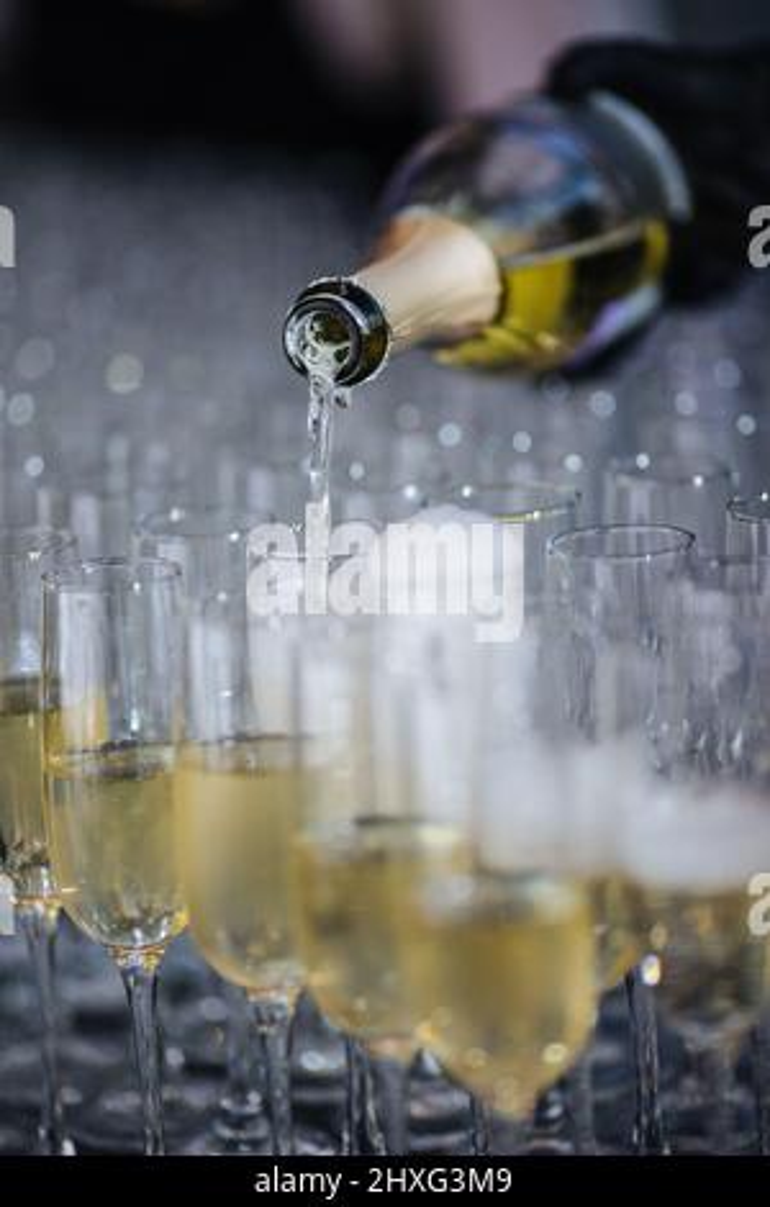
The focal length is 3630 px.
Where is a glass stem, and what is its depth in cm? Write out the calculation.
Location: (47, 1005)
Edge pixels: (37, 902), (55, 1154)
Span in the image = √((55 − 37)² + (1154 − 902)²) = 253 px
Real span ≈ 7.8 cm
Depth = focal length × real span ÷ span in the image = 3630 × 7.8 ÷ 253 = 111.9 cm
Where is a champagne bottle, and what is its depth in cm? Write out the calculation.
Location: (506, 242)
Edge pixels: (286, 350), (676, 160)
Span in the image = √((676 − 286)² + (350 − 160)²) = 434 px
Real span ≈ 15.5 cm
Depth = focal length × real span ÷ span in the image = 3630 × 15.5 ÷ 434 = 129.6 cm
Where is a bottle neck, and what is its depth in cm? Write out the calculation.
Location: (399, 296)
Edge pixels: (288, 353), (491, 252)
Span in the image = √((491 − 288)² + (353 − 252)²) = 227 px
Real span ≈ 7.3 cm
Depth = focal length × real span ÷ span in the image = 3630 × 7.3 ÷ 227 = 116.7 cm
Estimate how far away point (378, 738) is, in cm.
90.1
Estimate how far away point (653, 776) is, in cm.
91.6
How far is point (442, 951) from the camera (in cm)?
89.4
